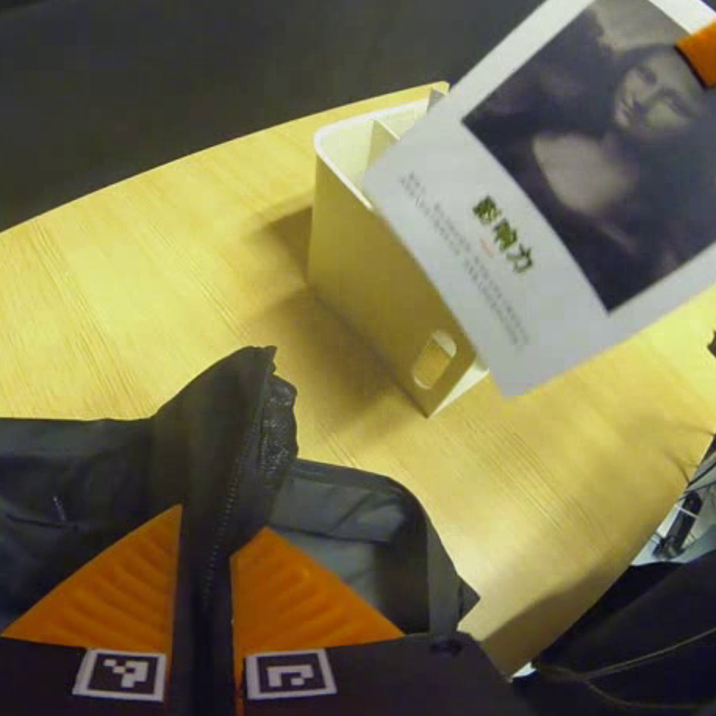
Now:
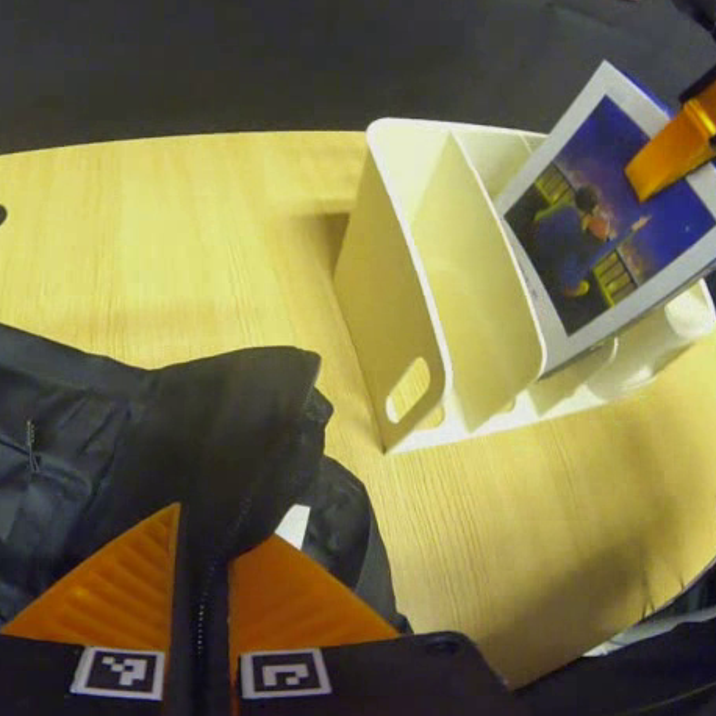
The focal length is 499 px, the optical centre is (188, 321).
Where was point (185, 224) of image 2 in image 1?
[151, 278]
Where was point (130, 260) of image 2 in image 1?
[120, 330]
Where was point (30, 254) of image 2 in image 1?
[12, 358]
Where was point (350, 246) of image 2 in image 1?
[320, 246]
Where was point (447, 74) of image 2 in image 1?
[321, 57]
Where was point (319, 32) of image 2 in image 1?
[202, 52]
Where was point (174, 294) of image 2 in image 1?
[181, 349]
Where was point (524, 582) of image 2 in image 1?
[593, 471]
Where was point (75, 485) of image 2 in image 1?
hidden
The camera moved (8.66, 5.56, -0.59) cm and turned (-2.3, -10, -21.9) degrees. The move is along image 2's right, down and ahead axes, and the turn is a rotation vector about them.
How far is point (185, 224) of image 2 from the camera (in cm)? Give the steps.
Same point in image 1: (151, 278)
Lens distortion: too large to triangulate
Estimated depth: about 57.1 cm
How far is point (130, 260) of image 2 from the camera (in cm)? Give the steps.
Same point in image 1: (120, 330)
Lens distortion: too large to triangulate
Estimated depth: about 54.0 cm
